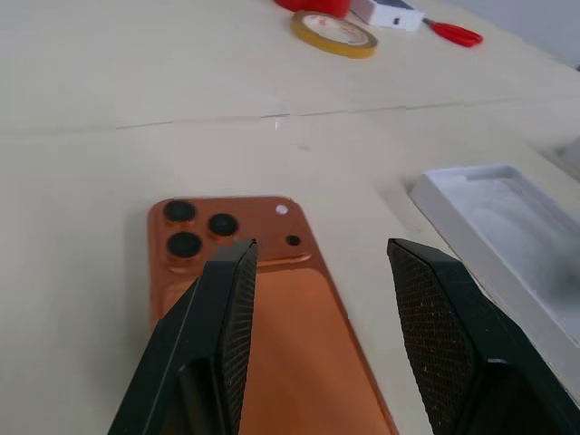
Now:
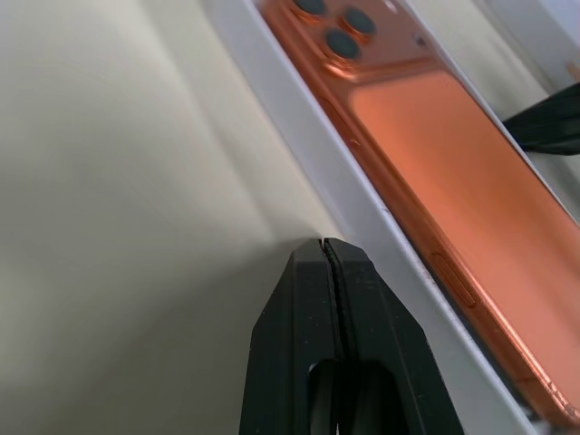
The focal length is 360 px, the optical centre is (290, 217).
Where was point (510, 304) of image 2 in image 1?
out of view
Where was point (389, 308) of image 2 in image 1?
on the gripper
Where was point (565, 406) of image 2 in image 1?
out of view
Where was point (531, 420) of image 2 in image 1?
out of view
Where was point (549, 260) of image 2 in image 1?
out of view
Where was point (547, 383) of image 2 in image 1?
out of view
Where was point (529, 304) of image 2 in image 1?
out of view
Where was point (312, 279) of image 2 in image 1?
on the gripper
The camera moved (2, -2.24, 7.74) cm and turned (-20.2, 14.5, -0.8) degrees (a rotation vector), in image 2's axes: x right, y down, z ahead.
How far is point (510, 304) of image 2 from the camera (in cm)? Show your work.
Match in image 1: out of view, so can't triangulate
Estimated depth ≈ 9.4 cm
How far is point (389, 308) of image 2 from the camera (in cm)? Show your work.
Match in image 1: it moves with the camera, so can't triangulate
Estimated depth ≈ 6.7 cm
